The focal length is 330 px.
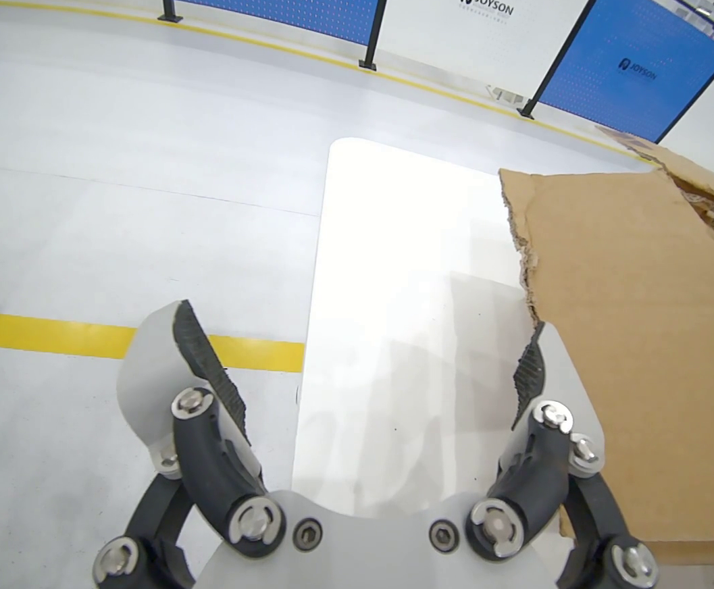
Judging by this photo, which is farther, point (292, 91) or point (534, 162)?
point (534, 162)

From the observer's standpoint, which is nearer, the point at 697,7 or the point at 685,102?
the point at 697,7

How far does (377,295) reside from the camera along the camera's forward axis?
288 millimetres

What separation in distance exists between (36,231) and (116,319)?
438 mm

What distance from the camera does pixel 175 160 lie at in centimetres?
133.8

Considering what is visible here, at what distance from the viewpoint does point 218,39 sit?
2126 mm

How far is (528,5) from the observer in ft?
7.162

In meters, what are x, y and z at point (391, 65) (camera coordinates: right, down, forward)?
(0.265, -1.774, 2.510)

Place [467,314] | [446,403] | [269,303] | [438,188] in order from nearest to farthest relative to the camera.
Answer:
1. [446,403]
2. [467,314]
3. [438,188]
4. [269,303]

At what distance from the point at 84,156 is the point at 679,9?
12.787ft

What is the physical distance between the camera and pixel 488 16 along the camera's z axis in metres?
2.243

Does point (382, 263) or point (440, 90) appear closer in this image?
point (382, 263)

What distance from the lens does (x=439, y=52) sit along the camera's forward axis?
243.6cm

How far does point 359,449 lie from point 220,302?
91.0 cm

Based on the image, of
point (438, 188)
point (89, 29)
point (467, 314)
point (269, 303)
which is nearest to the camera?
point (467, 314)

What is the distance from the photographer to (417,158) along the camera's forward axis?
45.6cm

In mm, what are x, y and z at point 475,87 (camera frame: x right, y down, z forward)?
(974, -1702, 2623)

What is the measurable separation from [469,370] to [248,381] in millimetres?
755

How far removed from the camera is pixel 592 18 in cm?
220.5

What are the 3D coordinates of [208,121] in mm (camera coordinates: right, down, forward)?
(-696, -807, 1547)

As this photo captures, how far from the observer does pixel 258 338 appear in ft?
3.176

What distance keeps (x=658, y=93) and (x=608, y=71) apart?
59.6 cm

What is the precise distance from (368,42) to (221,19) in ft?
3.397
